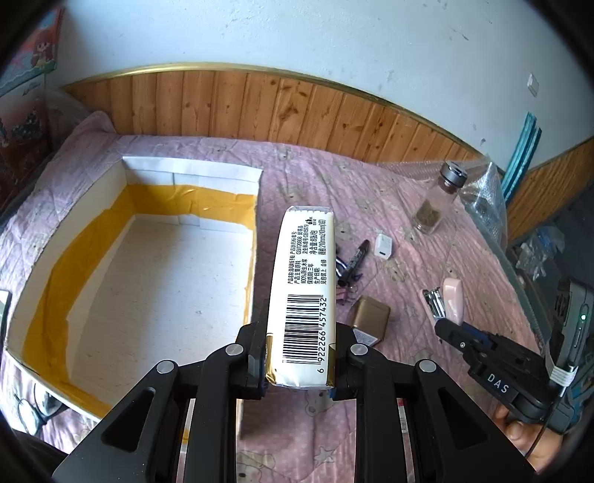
Between the tissue pack @ (303, 294) and the white box @ (167, 285), the more distant from the lens is the white box.
The tissue pack @ (303, 294) is roughly 23 mm across.
